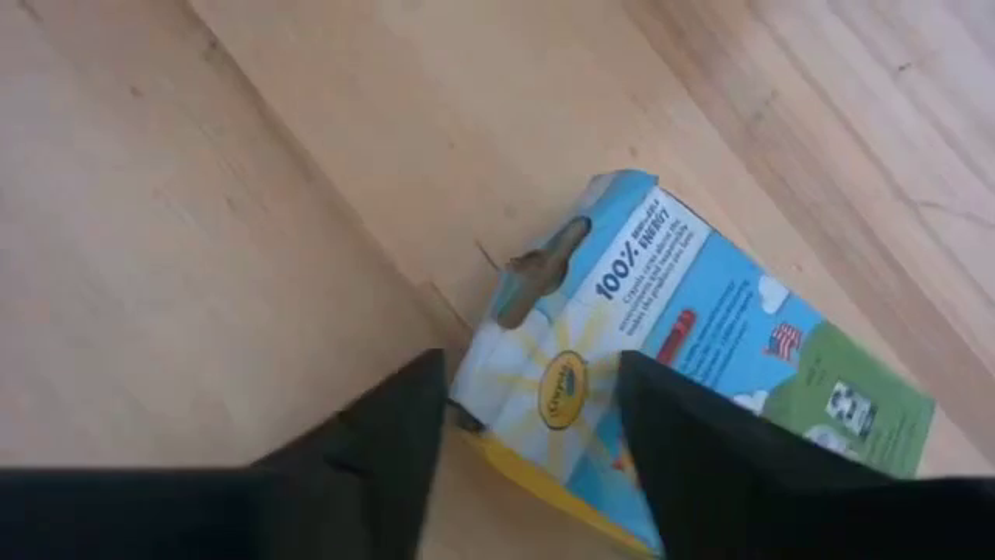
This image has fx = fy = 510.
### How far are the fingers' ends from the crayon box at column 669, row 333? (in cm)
2.9

